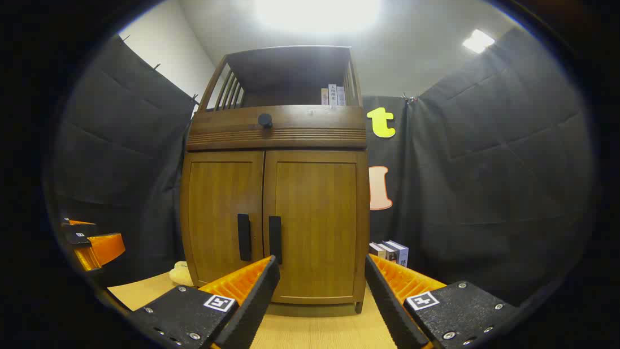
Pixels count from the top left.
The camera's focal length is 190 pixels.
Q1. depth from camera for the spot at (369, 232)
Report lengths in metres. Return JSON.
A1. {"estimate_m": 0.448}

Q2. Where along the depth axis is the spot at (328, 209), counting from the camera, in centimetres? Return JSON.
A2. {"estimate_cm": 46.4}

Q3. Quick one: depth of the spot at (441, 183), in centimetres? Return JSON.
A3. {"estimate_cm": 77.5}

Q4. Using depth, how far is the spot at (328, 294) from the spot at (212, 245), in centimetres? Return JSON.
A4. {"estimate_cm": 38.1}

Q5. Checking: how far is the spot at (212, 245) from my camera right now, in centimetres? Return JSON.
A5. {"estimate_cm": 44.4}

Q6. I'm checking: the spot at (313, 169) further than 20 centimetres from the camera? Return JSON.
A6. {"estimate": true}

